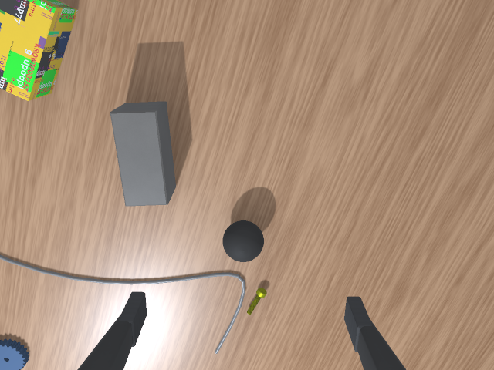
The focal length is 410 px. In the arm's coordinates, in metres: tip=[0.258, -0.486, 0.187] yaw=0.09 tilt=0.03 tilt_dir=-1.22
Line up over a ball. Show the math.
Ball: at (243, 241)
Going straight down, the gripper lands at: (247, 137)
Gap right in the image ~ -0.001 m
Gap up in the image ~ -0.095 m
Image right, in the arm's axes = (cos(yaw), sin(yaw)) = (cos(0.09), sin(0.09)) = (0.996, 0.090)
Image up, in the arm's axes = (-sin(yaw), cos(yaw)) = (-0.090, 0.996)
Move = gap right * image right + gap up * image up = -0.001 * (0.996, 0.090) + (-0.095) * (-0.090, 0.996) = (0.008, -0.095) m
New position = tip + move = (0.258, -0.486) + (0.008, -0.095) = (0.266, -0.581) m
Length of the move = sqrt(0.008**2 + (-0.095)**2) = 0.095 m
Already lined up (within 0.02 m)? 0.095 >= 0.02, so no
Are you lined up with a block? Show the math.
Block: at (144, 153)
Going straight down, the gripper lands at: (247, 137)
Gap right in the image ~ -0.090 m
Gap up in the image ~ -0.004 m
Image right, in the arm's axes = (cos(yaw), sin(yaw)) = (cos(0.09), sin(0.09)) = (0.996, 0.090)
Image up, in the arm's axes = (-sin(yaw), cos(yaw)) = (-0.090, 0.996)
Move = gap right * image right + gap up * image up = -0.090 * (0.996, 0.090) + (-0.004) * (-0.090, 0.996) = (-0.089, -0.012) m
New position = tip + move = (0.258, -0.486) + (-0.089, -0.012) = (0.169, -0.498) m
Length of the move = sqrt((-0.089)**2 + (-0.012)**2) = 0.090 m
Lined up (within 0.02 m)? 0.090 >= 0.02, so no
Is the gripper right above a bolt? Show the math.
Bolt: at (260, 294)
Going straight down, the gripper lands at: (247, 137)
Gap right in the image ~ 0.019 m
Gap up in the image ~ -0.178 m
Image right, in the arm's axes = (cos(yaw), sin(yaw)) = (cos(0.09), sin(0.09)) = (0.996, 0.090)
Image up, in the arm's axes = (-sin(yaw), cos(yaw)) = (-0.090, 0.996)
Move = gap right * image right + gap up * image up = 0.019 * (0.996, 0.090) + (-0.178) * (-0.090, 0.996) = (0.035, -0.176) m
New position = tip + move = (0.258, -0.486) + (0.035, -0.176) = (0.293, -0.662) m
Length of the move = sqrt(0.035**2 + (-0.176)**2) = 0.179 m
Lined up (within 0.02 m)? 0.179 >= 0.02, so no
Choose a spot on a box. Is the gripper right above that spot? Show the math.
Box: at (32, 45)
Going straight down, the gripper lands at: (247, 137)
Gap right in the image ~ -0.174 m
Gap up in the image ~ 0.084 m
Image right, in the arm's axes = (cos(yaw), sin(yaw)) = (cos(0.09), sin(0.09)) = (0.996, 0.090)
Image up, in the arm's axes = (-sin(yaw), cos(yaw)) = (-0.090, 0.996)
Move = gap right * image right + gap up * image up = -0.174 * (0.996, 0.090) + 0.084 * (-0.090, 0.996) = (-0.181, 0.068) m
New position = tip + move = (0.258, -0.486) + (-0.181, 0.068) = (0.077, -0.418) m
Length of the move = sqrt((-0.181)**2 + 0.068**2) = 0.193 m
Lined up (within 0.02 m)? 0.193 >= 0.02, so no
